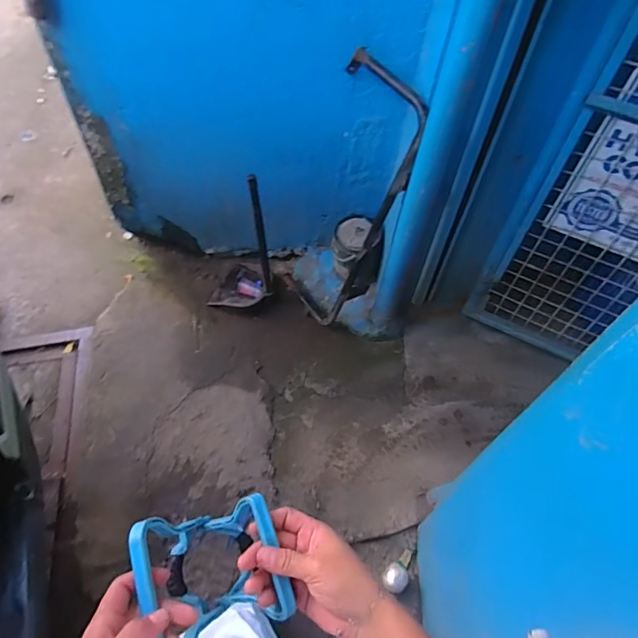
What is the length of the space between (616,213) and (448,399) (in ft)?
2.426

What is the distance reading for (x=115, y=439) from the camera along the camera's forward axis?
57.79 inches

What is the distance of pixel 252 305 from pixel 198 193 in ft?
1.513

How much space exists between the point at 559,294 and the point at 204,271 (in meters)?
1.328

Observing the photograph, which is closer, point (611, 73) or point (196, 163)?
point (611, 73)

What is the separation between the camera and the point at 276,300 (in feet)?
5.890

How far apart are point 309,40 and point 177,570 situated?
1293mm

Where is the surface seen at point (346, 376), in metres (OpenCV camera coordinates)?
(0.097, 0.205, 1.639)

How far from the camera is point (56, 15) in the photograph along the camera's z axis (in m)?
1.176

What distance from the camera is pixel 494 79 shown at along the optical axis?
3.398 feet

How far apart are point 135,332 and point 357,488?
3.220 feet

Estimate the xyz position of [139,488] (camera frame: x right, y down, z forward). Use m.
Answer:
(-0.539, 0.508, 1.380)

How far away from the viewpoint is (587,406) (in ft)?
1.865

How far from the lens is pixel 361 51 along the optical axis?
1.198 metres

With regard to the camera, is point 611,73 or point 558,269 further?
point 558,269

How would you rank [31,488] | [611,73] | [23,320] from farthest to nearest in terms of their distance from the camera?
[23,320] > [31,488] > [611,73]

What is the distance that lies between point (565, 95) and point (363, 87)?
532 millimetres

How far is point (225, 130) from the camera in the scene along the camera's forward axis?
1513 mm

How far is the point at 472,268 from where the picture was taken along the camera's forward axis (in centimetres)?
153.2

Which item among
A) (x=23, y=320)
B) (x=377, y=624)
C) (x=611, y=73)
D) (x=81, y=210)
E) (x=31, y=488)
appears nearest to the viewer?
(x=377, y=624)

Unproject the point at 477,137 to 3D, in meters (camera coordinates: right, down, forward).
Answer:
(0.395, -0.453, 1.147)

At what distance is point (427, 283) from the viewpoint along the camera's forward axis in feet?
5.204

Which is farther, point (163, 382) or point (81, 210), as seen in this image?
point (81, 210)
